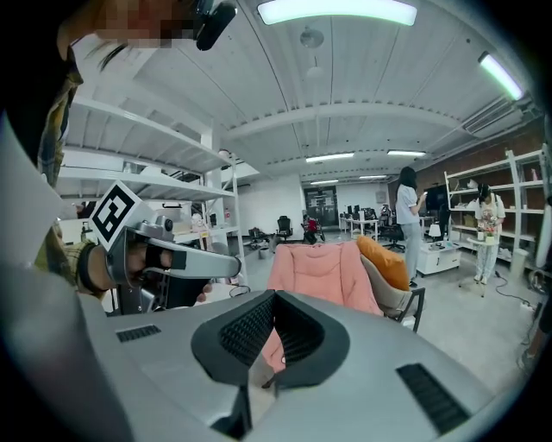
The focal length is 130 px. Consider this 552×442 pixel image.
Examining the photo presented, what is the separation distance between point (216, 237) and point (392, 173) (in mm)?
6705

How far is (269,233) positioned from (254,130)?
3772 mm

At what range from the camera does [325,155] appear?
2.88 meters

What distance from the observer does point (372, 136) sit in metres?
2.47

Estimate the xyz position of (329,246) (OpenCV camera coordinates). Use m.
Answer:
(0.413, 0.174, 0.941)

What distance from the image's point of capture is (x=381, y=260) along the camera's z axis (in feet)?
1.92

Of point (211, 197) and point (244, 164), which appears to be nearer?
point (211, 197)

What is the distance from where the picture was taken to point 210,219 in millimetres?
1593

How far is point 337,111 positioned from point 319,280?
2.47m

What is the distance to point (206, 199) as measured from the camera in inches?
64.91

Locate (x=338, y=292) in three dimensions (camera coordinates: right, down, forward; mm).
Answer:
(426, 465, 773)

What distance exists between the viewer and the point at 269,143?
2.93 m

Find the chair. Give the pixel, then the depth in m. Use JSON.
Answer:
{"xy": [323, 267], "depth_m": 0.883}

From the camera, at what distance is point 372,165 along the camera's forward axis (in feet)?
13.66

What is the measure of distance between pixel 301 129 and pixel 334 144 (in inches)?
47.53

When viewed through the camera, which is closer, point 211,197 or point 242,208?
point 211,197

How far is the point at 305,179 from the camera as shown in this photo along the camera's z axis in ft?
16.96

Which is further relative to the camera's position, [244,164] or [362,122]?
[244,164]
